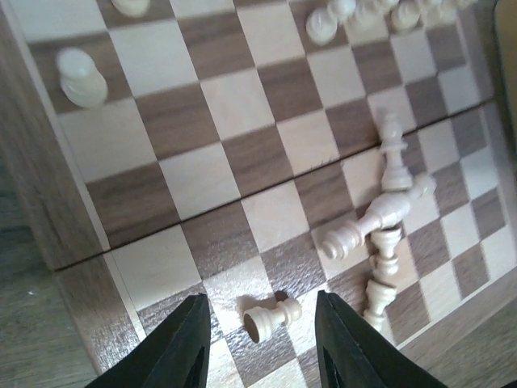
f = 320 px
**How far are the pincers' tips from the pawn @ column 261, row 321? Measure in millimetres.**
59 mm

